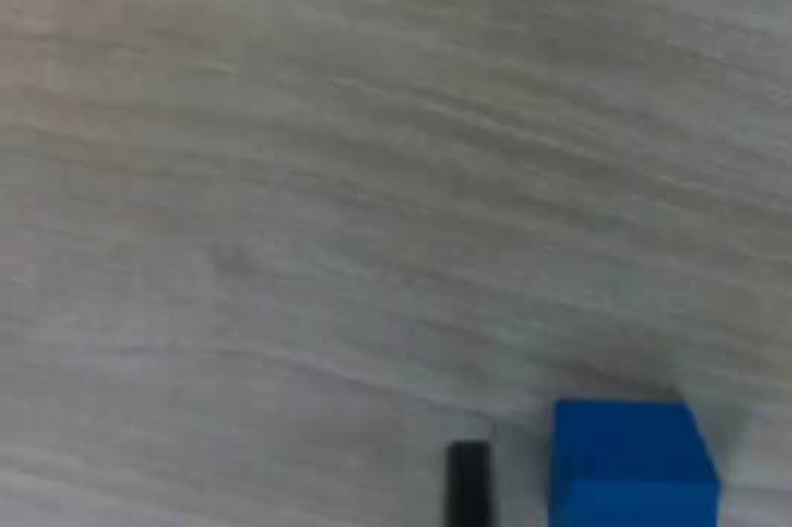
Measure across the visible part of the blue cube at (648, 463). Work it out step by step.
True size ≈ 2.9 cm
Edges: (551, 463), (713, 463)
Apparent size = 713 - 551 = 162 px
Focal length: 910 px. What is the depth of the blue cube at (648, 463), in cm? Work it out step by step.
Distance from the camera = focal length · true size / apparent size = 910 · 2.9 / 162 = 16.3 cm
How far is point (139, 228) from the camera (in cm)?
16.3
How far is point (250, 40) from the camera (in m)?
0.154
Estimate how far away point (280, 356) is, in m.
0.171
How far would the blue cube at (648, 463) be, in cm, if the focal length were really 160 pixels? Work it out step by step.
Distance from the camera = focal length · true size / apparent size = 160 · 2.9 / 162 = 2.9 cm
